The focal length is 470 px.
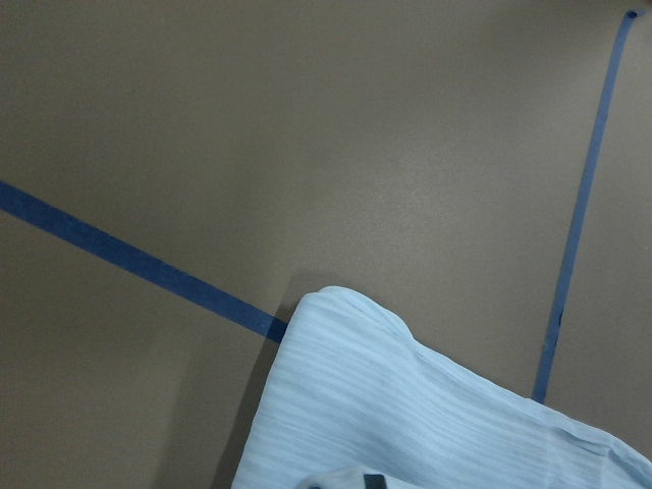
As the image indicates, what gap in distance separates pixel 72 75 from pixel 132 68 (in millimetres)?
25

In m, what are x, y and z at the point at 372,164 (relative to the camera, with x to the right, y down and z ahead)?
(0.024, -0.044, 0.252)

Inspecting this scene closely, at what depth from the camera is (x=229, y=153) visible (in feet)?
0.726

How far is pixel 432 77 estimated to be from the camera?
281 millimetres

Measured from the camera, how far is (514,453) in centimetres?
25.2

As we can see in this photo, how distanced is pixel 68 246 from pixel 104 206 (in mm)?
21

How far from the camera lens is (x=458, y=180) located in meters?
0.275

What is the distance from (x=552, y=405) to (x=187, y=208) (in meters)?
0.232

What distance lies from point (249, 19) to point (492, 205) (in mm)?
170

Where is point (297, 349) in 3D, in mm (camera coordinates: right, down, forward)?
(-13, 46, 211)

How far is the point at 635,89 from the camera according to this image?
36.5 cm

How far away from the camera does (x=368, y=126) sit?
0.255m

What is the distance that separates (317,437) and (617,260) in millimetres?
244

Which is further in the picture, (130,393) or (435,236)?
(435,236)

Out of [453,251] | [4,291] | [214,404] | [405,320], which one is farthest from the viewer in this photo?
[453,251]

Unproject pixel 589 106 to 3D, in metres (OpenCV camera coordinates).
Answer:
(0.188, -0.101, 0.338)

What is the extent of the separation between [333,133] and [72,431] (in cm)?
17.6

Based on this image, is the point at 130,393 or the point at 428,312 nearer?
the point at 130,393

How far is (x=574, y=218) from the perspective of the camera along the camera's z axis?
0.311m

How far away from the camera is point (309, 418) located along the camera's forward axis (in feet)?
0.679

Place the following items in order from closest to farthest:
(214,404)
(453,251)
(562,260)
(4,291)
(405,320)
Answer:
(4,291) < (214,404) < (405,320) < (453,251) < (562,260)

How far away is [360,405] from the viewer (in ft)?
0.707

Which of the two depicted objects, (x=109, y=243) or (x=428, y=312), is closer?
(x=109, y=243)
